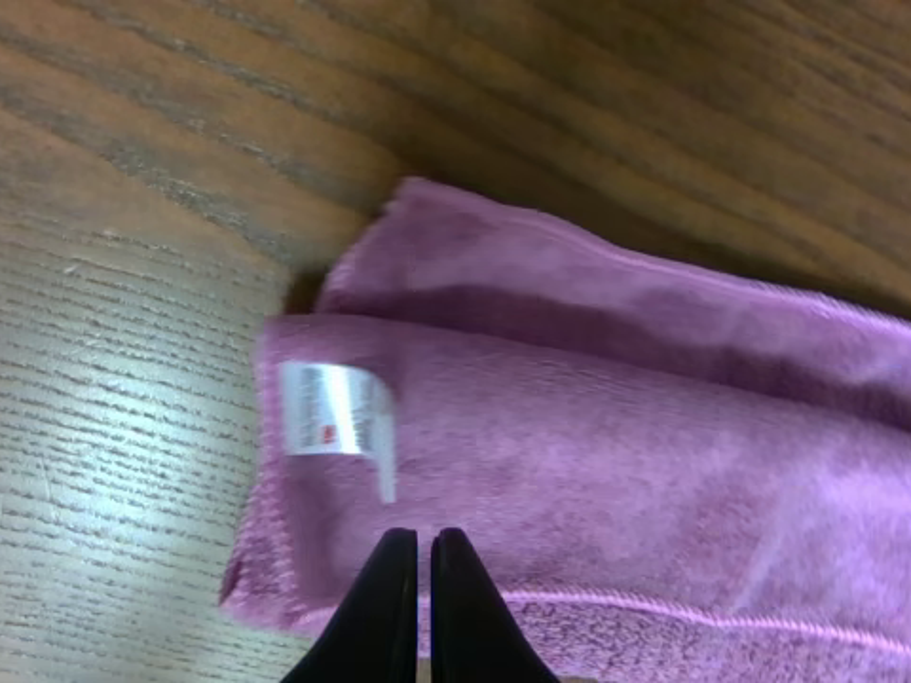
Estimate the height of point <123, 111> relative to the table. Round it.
0 centimeters
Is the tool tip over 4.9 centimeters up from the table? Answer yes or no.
Yes
